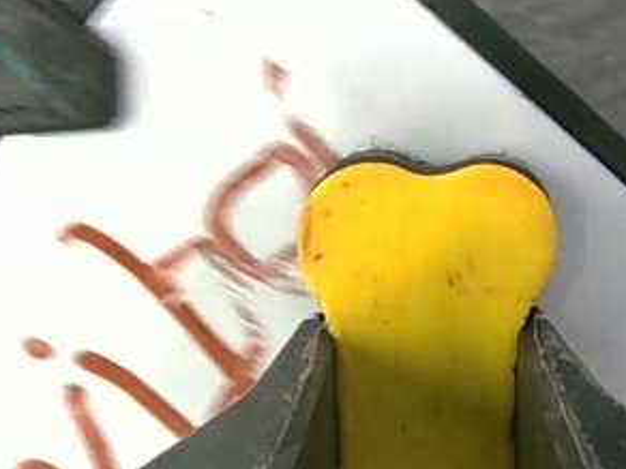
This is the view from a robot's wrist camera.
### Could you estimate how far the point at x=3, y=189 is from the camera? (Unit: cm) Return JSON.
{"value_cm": 15.1}

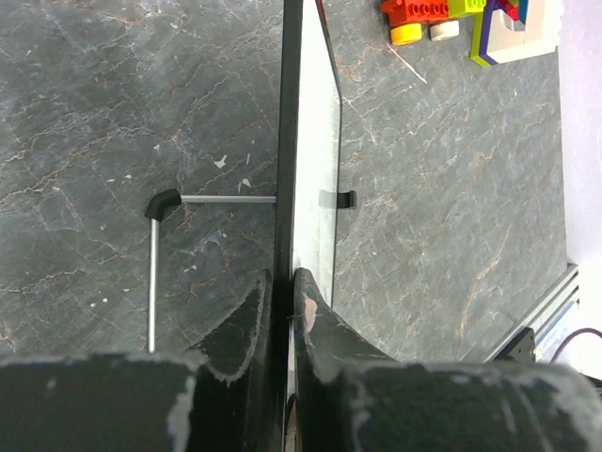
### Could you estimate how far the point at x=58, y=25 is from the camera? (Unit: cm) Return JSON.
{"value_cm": 21.7}

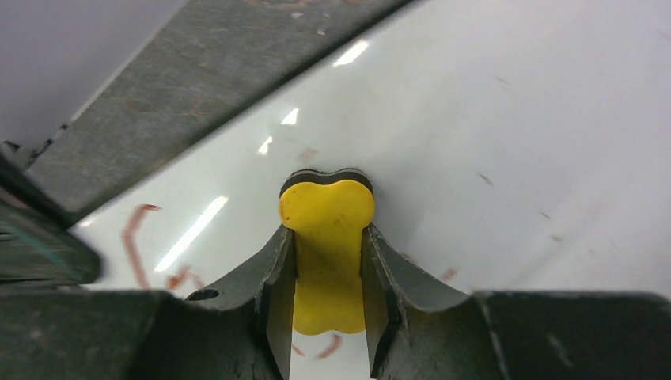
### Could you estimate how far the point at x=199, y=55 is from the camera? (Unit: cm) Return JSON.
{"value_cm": 41.7}

